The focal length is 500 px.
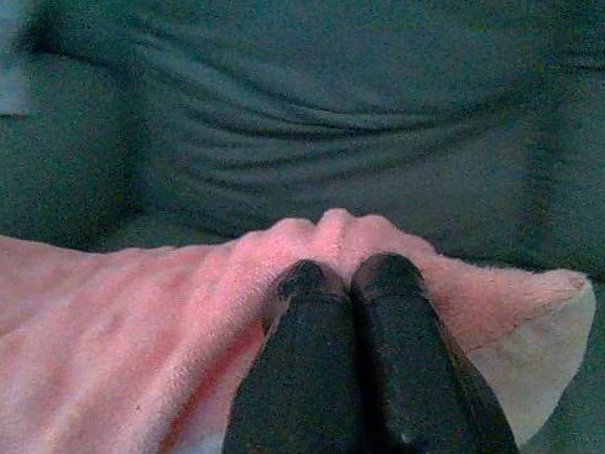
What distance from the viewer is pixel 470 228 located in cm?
55.8

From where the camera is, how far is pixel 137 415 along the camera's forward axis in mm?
91

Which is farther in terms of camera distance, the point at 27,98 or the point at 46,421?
the point at 27,98

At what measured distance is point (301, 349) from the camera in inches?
2.54

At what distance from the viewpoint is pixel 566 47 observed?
1.731 ft

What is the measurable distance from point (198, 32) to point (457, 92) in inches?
11.09

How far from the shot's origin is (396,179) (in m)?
0.55

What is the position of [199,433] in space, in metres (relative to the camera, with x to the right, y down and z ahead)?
(-0.019, 0.039, 0.092)

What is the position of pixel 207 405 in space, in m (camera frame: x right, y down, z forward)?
(-0.018, 0.035, 0.095)

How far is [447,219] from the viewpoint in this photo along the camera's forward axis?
555 millimetres

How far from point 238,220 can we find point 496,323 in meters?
0.51

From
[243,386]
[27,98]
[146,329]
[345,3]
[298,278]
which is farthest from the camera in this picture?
[27,98]

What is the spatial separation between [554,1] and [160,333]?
53.7cm

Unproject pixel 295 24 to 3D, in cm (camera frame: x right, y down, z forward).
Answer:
(-0.7, -20.3, 50.1)

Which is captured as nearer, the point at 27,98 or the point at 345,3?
the point at 345,3

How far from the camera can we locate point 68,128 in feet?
1.89

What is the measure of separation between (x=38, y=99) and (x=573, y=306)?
62.1 cm

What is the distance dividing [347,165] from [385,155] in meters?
0.04

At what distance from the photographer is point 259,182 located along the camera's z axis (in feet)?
1.86

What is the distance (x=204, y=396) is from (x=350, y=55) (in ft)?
1.52

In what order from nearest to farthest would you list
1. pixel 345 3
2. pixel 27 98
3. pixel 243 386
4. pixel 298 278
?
pixel 243 386
pixel 298 278
pixel 345 3
pixel 27 98

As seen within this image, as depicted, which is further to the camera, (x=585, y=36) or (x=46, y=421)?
(x=585, y=36)

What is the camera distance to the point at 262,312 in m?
0.09
